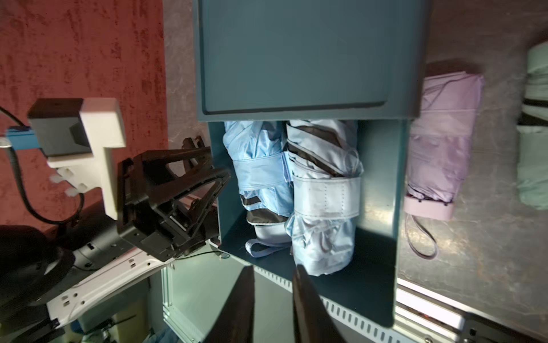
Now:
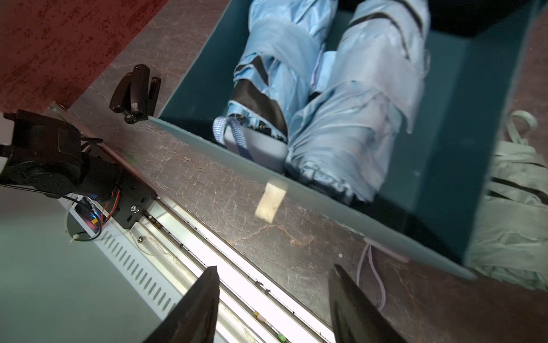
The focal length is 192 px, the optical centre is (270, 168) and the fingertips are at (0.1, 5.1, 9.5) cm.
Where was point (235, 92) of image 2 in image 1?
[247, 216]
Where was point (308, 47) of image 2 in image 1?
[270, 164]
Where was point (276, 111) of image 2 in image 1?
[273, 213]
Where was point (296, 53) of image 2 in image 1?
[265, 175]
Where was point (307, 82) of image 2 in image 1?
[283, 183]
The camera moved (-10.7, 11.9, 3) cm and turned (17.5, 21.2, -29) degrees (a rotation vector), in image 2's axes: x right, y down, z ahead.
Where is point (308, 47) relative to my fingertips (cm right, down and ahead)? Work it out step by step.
In image 1: (270, 164)
Lens distortion: small
Corrected for the turn = (270, 164) rotated by (-17.5, -21.2, 29) degrees = (183, 205)
Parallax in y = 205 - 47 = 158 px
Pixels from centre = 205 - 168 = 37 px
Depth = (focal length * move down - pixels from centre * move ahead) / parallax = (192 * 11.9 - 37 * 3) / 158 = (2284.8 - 111) / 158 = 2173.8 / 158 = 13.8 cm
Right of the camera: about 2.7 cm
Down from the camera: about -8.1 cm
Offset = (right, down, depth) - fingertips = (2.7, -8.1, 13.8) - (0.1, 5.1, 9.5) = (2.6, -13.2, 4.3) cm
Would closing now pinch that exact spot? no
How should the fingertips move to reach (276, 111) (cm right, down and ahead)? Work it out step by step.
In image 1: (273, 213)
Lens distortion: small
Corrected for the turn = (273, 213) rotated by (-17.5, -21.2, 29) degrees = (151, 262)
Parallax in y = 262 - 111 = 151 px
Pixels from centre = 262 - 168 = 94 px
Depth = (focal length * move down - pixels from centre * move ahead) / parallax = (192 * 11.9 - 94 * 3) / 151 = (2284.8 - 282) / 151 = 2002.8 / 151 = 13.3 cm
Right of the camera: about 0.4 cm
Down from the camera: about -3.6 cm
Offset = (right, down, depth) - fingertips = (0.4, -3.6, 13.3) - (0.1, 5.1, 9.5) = (0.3, -8.7, 3.8) cm
Would closing now pinch that exact spot? no
